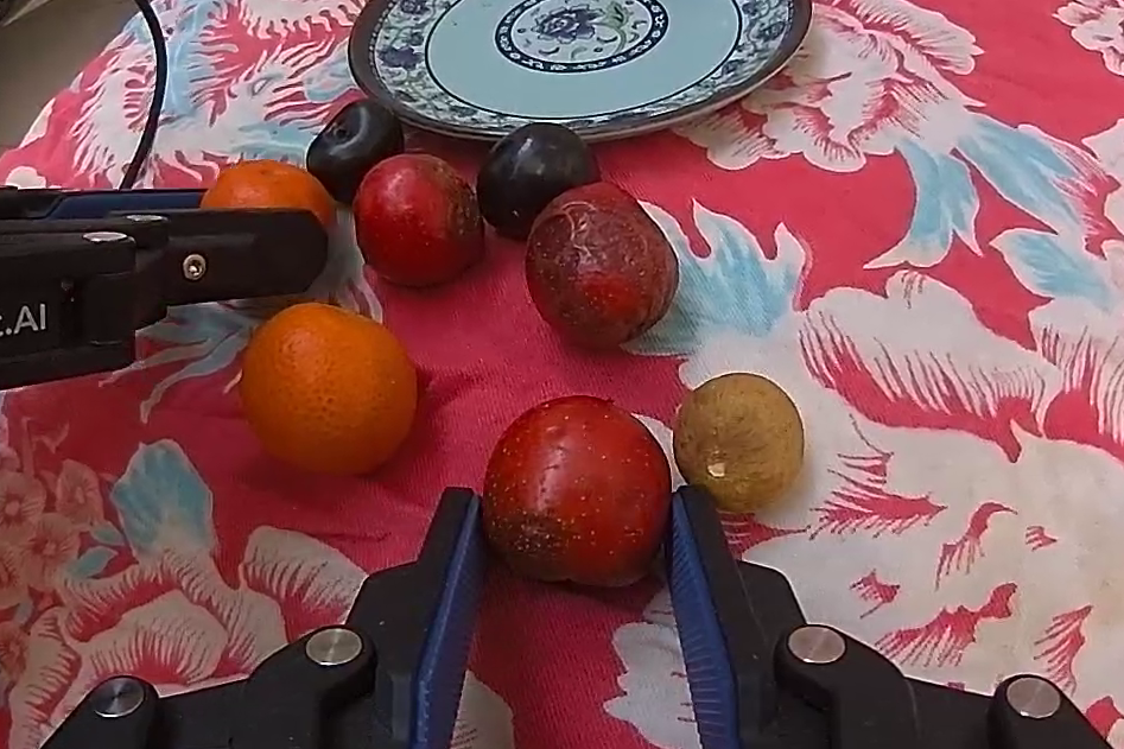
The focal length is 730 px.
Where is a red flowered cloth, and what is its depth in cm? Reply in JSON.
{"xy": [1042, 233], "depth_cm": 16.0}
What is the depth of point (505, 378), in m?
0.155
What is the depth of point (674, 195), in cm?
18.0
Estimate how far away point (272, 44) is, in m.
0.255
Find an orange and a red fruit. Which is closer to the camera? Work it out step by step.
Orange: pixel (330, 387), depth ≈ 12.9 cm
Red fruit: pixel (575, 506), depth ≈ 10.8 cm
Compare the depths: 10.8 < 12.9
Closer: red fruit
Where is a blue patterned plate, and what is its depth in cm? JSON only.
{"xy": [482, 39], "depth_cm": 22.9}
